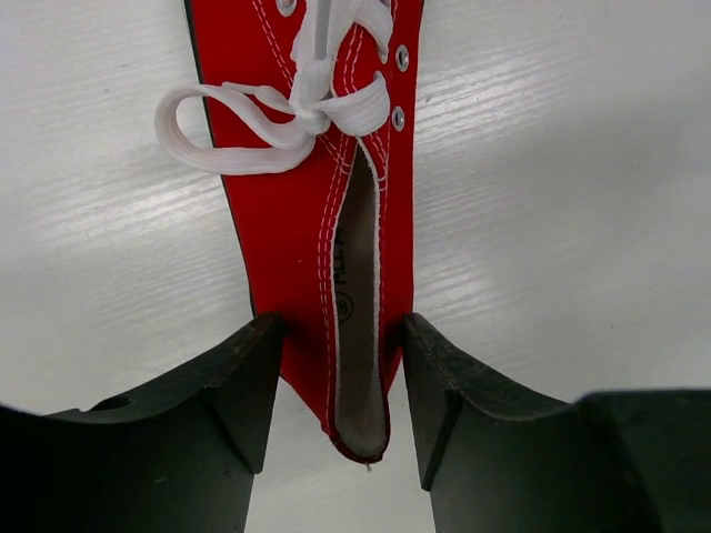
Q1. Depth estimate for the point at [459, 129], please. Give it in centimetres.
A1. approx. 18.7 cm

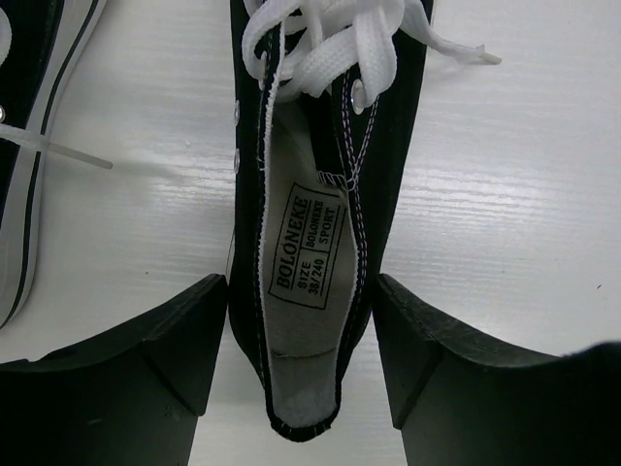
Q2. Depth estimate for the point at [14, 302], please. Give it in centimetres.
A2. approx. 16.0 cm

